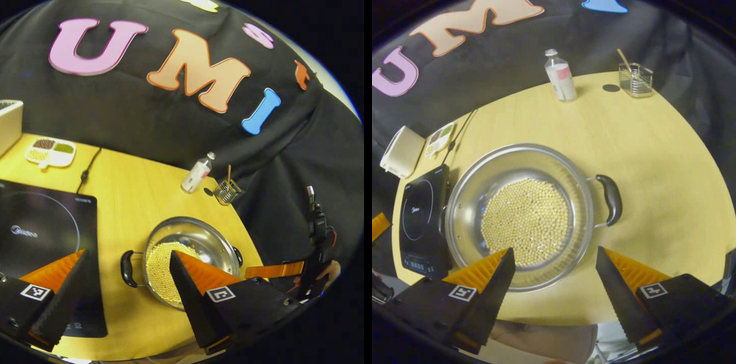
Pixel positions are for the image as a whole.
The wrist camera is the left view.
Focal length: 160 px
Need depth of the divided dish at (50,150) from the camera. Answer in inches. 15.0 in
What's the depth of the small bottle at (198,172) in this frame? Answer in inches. 22.3 in
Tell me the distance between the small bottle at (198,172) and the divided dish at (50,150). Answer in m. 0.508 m
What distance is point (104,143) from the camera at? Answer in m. 0.526 m
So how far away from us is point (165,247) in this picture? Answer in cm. 32.5 cm
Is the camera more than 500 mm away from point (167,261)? no
